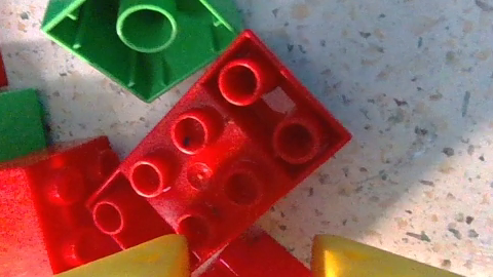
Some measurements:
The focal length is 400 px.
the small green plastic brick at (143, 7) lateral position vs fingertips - left 0.9 in
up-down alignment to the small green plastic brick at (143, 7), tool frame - up 2.1 in
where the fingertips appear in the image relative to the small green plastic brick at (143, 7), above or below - below
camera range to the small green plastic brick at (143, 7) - 3.3 in
